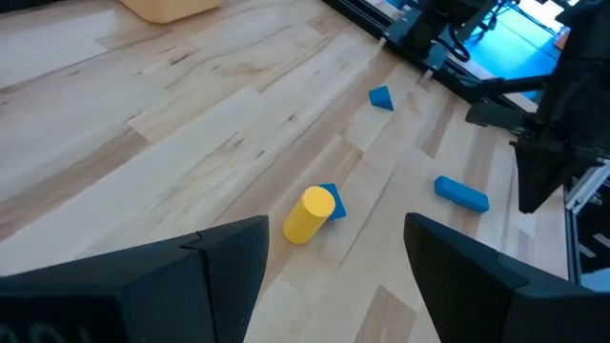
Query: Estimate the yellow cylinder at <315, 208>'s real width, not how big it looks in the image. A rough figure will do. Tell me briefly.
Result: Close to 0.03 m.
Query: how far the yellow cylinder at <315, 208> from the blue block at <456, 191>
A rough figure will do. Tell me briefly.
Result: Somewhere around 0.24 m.
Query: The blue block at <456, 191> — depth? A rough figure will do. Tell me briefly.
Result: 0.41 m, roughly.
